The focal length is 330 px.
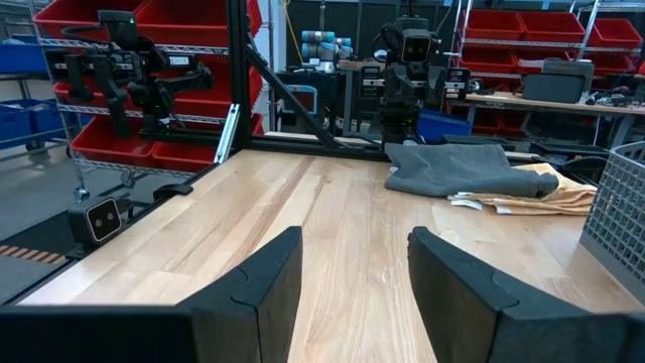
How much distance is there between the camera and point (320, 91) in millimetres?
2981

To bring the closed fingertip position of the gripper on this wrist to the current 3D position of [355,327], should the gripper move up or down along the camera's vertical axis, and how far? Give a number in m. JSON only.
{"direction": "down", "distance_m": 0.114}

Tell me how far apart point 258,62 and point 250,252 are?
1.600ft

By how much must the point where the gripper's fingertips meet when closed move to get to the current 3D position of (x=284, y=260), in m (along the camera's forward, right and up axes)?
(-0.032, -0.020, 0.000)

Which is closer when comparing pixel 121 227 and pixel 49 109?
pixel 121 227

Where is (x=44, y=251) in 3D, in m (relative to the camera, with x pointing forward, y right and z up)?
(1.947, -1.685, -0.411)

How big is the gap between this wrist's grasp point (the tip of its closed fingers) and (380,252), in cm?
32.1

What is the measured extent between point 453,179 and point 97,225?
1.835ft

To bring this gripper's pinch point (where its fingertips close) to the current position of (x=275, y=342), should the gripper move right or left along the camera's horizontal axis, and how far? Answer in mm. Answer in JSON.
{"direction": "left", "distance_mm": 21}

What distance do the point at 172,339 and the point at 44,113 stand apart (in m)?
3.953

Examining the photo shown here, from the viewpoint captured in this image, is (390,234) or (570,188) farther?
(570,188)

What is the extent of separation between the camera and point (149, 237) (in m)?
0.421

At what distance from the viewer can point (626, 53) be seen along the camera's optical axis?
10.880 feet

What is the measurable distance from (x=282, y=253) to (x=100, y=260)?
0.387 meters

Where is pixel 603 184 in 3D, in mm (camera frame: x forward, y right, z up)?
(416, 362, 0)

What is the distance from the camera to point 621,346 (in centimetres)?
3.9

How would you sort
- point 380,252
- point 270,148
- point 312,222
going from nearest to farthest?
point 380,252, point 312,222, point 270,148

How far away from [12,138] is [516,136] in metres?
4.565

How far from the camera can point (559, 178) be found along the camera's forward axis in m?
0.582

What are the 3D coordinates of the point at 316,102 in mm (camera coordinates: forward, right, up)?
(3004, -58, 750)

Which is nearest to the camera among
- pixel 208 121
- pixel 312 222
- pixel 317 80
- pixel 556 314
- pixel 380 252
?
pixel 556 314

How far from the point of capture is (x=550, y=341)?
49 millimetres

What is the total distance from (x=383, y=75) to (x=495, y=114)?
9.841ft

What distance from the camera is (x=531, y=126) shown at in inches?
121.50

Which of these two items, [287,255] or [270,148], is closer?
[287,255]

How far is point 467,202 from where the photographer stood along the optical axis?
0.557 metres

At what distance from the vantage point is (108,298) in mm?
317
